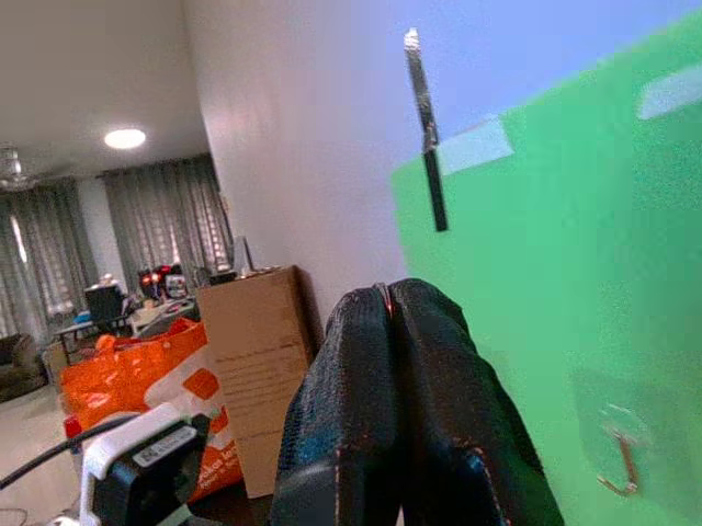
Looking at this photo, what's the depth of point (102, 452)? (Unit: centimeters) approx. 18.9 centimeters
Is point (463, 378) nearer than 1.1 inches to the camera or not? nope
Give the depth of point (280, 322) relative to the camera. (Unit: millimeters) approx. 859 millimeters
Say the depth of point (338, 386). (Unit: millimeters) approx. 62 millimeters
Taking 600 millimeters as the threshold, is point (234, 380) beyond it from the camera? yep
